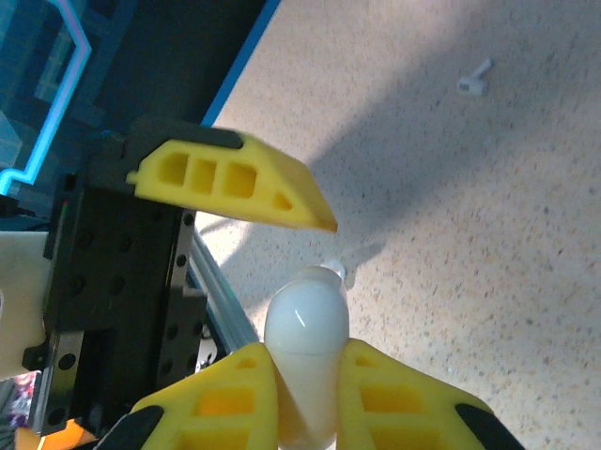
Measured point to point, point (209, 206) and the speckled beige desk at (488, 234) are 8.8 inches apart.
The distance between the lens and the glossy white pill-shaped plastic case at (302, 314) is 3.3 inches.
The camera is separated from the speckled beige desk at (488, 234) by 10.4 inches.
Comparing point (434, 262) and point (314, 406), the smaller distance from the camera belongs to point (314, 406).
Seen from the camera, of point (273, 368) and point (586, 342) the further one is point (586, 342).
